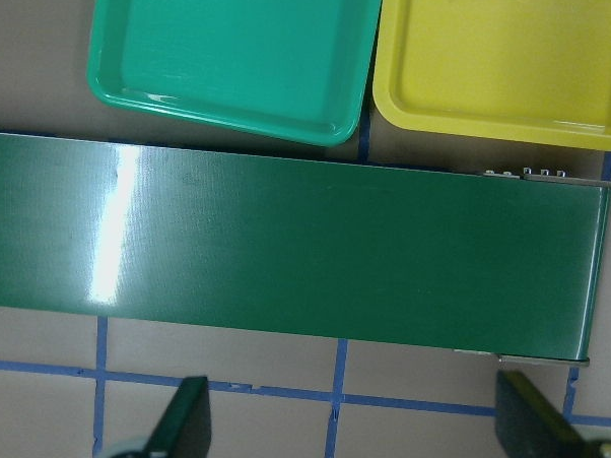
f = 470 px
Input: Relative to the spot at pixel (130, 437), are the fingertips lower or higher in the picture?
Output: In the picture, the fingertips appear higher than the spot at pixel (130, 437).
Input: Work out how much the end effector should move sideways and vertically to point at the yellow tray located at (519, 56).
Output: Move the gripper 7.0 in to the right and 6.8 in up.
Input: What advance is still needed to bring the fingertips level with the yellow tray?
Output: I'd say 11.9 in.
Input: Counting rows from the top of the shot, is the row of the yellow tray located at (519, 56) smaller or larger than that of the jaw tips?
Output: The row number is smaller for the yellow tray located at (519, 56).
